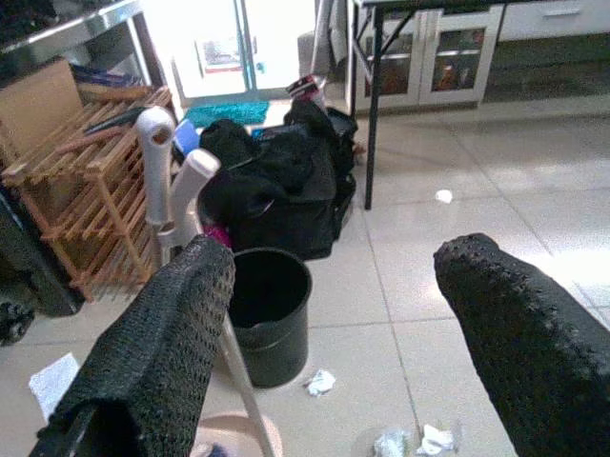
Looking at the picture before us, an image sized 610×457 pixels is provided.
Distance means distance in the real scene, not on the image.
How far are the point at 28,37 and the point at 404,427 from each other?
1.388m

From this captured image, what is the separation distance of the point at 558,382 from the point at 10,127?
126.0cm

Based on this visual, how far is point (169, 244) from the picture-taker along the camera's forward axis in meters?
0.368

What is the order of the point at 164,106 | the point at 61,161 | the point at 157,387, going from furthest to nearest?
1. the point at 164,106
2. the point at 61,161
3. the point at 157,387

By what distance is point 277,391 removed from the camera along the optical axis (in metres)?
0.923

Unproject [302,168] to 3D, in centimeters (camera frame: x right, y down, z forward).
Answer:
(-0.8, -18.1, 122.3)

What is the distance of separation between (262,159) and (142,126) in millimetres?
867

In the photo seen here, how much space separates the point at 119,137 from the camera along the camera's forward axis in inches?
41.52

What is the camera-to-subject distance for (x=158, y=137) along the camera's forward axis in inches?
12.54

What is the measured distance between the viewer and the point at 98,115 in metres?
1.178

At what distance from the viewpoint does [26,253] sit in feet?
3.332

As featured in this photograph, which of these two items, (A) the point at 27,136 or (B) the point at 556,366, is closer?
(B) the point at 556,366

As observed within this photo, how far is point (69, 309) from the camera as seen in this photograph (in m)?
1.144

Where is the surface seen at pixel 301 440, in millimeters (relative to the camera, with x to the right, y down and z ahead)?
(-8, 469, 838)

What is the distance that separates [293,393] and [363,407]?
0.168 metres

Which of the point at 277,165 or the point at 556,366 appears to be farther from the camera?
the point at 277,165

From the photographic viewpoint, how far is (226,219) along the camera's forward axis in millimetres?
1162

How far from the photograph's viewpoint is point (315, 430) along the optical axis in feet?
2.785

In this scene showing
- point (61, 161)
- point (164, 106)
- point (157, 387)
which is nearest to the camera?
point (157, 387)

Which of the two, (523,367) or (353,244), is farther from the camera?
(353,244)

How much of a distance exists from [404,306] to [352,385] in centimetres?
28.1

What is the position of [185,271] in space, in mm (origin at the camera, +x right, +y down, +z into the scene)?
(-24, 9, 78)

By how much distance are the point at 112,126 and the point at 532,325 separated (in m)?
1.181
